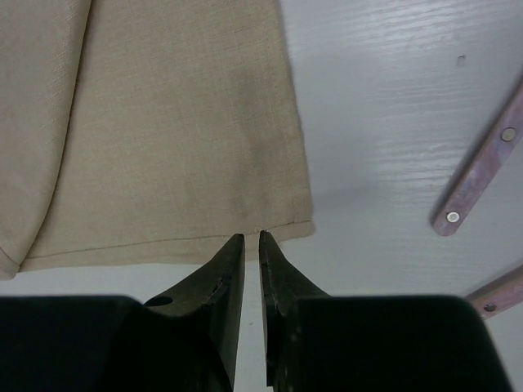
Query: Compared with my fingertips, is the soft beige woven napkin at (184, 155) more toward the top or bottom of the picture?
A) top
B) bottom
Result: A
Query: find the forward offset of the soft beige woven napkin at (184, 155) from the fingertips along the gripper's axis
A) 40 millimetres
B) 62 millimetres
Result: B
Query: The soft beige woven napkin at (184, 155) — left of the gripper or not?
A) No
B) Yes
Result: B
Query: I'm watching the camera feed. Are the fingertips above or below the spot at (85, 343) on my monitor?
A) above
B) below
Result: A
